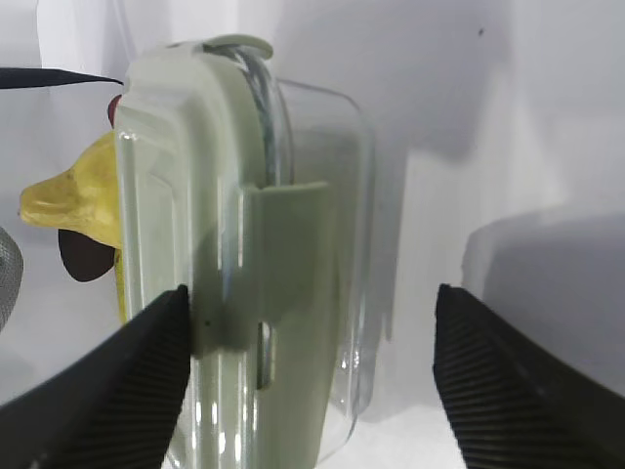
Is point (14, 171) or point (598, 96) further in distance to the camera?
point (14, 171)

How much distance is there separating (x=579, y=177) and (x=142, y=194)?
0.118 m

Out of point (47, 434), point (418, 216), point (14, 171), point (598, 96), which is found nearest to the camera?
point (47, 434)

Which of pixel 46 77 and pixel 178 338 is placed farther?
pixel 46 77

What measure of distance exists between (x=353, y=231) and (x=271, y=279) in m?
0.066

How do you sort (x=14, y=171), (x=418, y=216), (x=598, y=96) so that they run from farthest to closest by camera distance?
1. (x=14, y=171)
2. (x=418, y=216)
3. (x=598, y=96)

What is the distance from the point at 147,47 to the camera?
1.066 feet

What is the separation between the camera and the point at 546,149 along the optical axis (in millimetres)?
107

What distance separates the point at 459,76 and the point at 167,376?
9.9cm

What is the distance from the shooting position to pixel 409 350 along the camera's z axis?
0.505 ft

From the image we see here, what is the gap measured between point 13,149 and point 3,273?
0.094m

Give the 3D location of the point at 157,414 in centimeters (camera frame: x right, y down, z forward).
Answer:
(-3.2, 4.0, 9.7)

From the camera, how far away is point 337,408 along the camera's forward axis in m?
0.195

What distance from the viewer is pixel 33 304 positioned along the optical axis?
0.325m

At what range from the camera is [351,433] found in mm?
190

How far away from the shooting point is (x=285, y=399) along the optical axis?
0.116 meters

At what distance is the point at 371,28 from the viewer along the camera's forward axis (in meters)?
0.147

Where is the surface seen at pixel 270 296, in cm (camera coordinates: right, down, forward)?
(-1.0, 1.8, 10.7)

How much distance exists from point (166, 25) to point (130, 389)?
26.0 centimetres

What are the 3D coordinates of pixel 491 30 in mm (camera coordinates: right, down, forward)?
(42, -44, 114)

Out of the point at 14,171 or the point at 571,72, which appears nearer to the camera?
the point at 571,72

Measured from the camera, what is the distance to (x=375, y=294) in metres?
0.165

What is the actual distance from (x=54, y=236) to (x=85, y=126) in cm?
8.2
